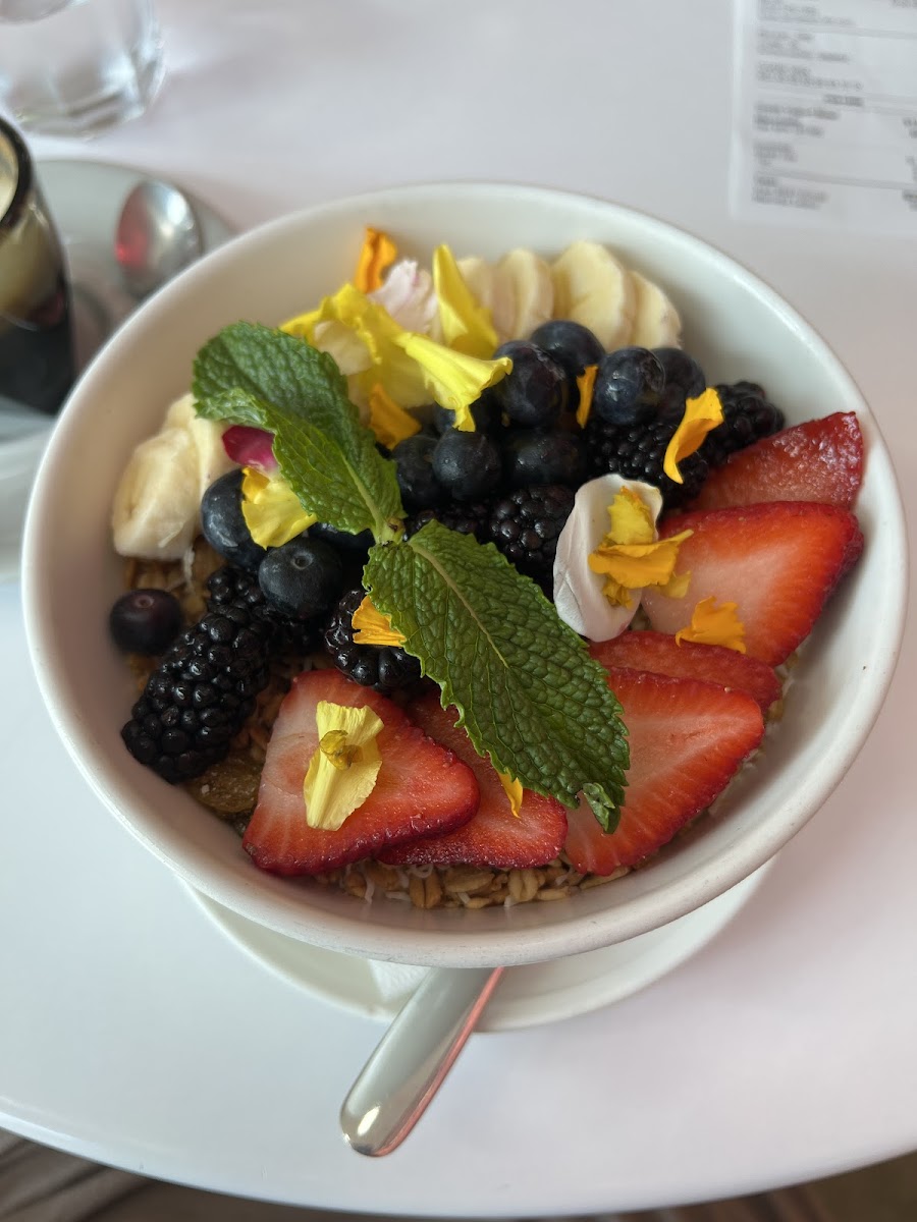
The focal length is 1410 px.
The estimated length of the blackberry at [207, 679] is 4 cm.
A gripper closing on the red strawberry at [386, 809] needs an opening of about 4 cm.
distance from the white saucer at [516, 988] to the blackberry at [207, 679] is roughly 9 cm
